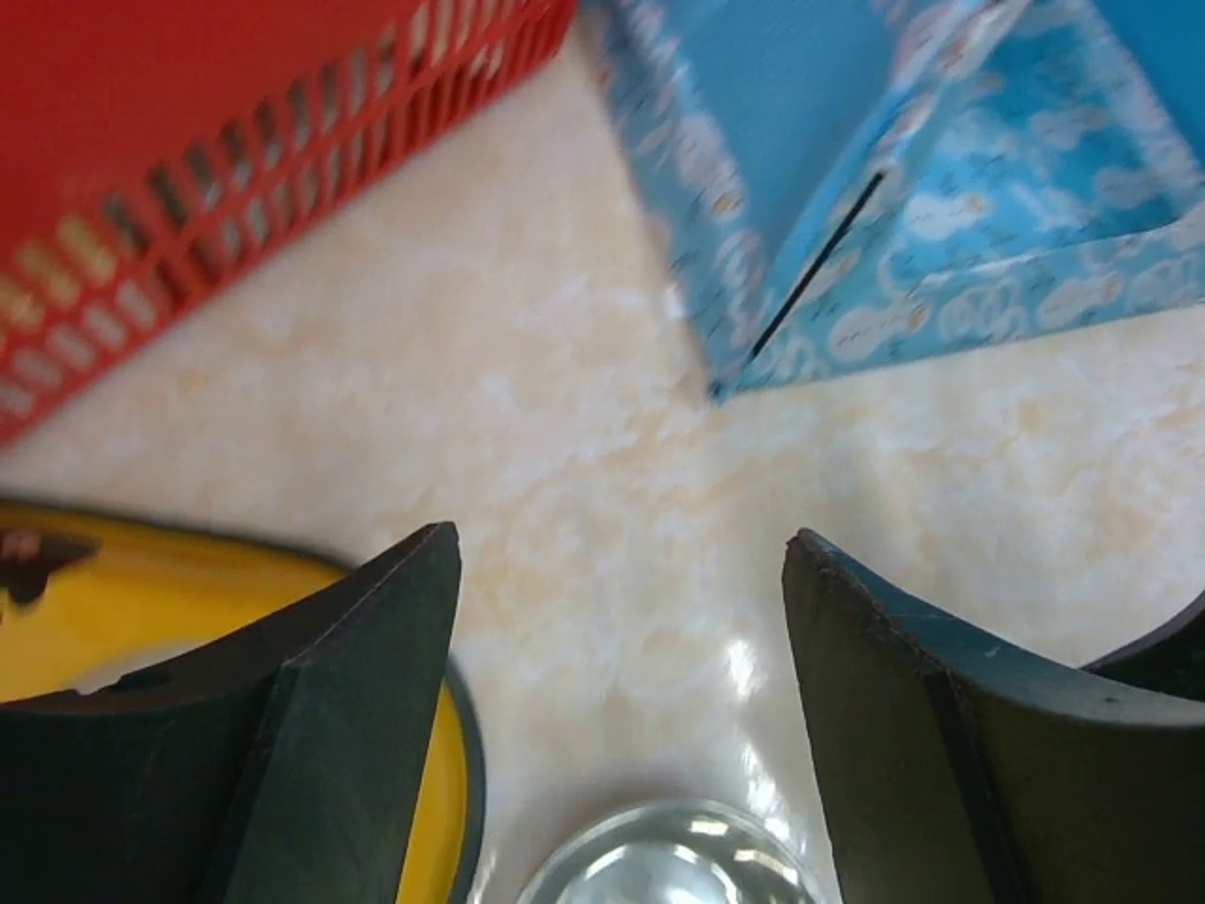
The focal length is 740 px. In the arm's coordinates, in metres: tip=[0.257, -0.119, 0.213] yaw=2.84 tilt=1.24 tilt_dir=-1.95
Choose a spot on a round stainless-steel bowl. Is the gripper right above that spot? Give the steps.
Round stainless-steel bowl: pixel (667, 852)
Going straight down, the gripper lands at: (523, 649)
Gap right in the picture ≈ 0.065 m
Gap up in the picture ≈ -0.084 m
Picture right, in the arm's axes = (cos(yaw), sin(yaw)) = (cos(2.84), sin(2.84)) = (-0.955, 0.297)
Picture up, in the arm's axes = (-sin(yaw), cos(yaw)) = (-0.297, -0.955)
Move = gap right × picture right + gap up × picture up = 0.065 × (-0.955, 0.297) + (-0.084) × (-0.297, -0.955) = (-0.037, 0.100) m
Goal = tip + move = (0.257, -0.119) + (-0.037, 0.100) = (0.220, -0.019) m
Distance to move = √((-0.037)² + 0.100²) = 0.107 m
Lined up (within 0.02 m)? 0.107 ≥ 0.02, so no
